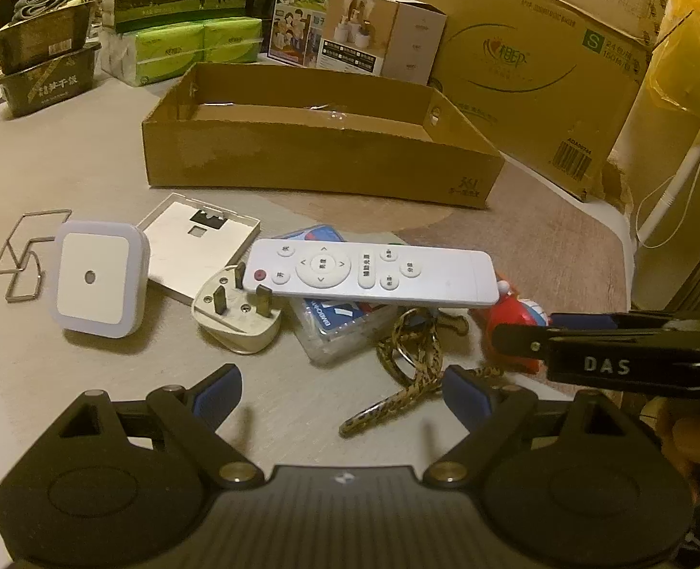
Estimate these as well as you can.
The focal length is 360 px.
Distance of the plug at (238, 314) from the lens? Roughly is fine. The photo places the plug at (238, 314) at a depth of 0.19 m.
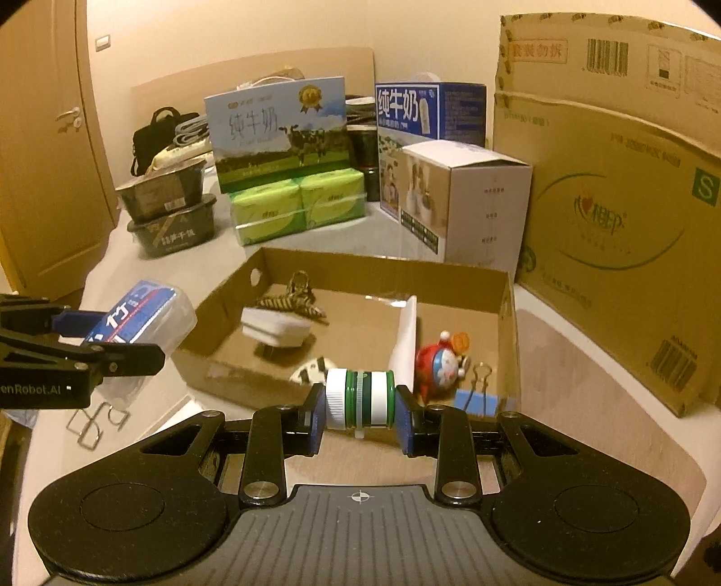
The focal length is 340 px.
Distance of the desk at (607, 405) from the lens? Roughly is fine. The photo places the desk at (607, 405) at a depth of 0.28 m.
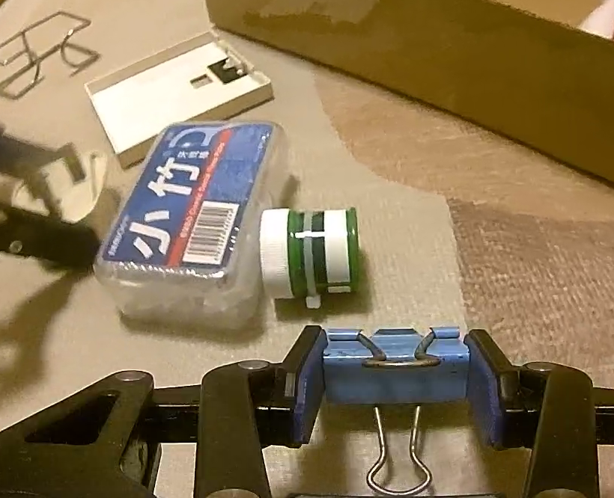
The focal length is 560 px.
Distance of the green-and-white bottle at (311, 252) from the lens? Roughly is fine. The photo places the green-and-white bottle at (311, 252) at a depth of 0.18 m.
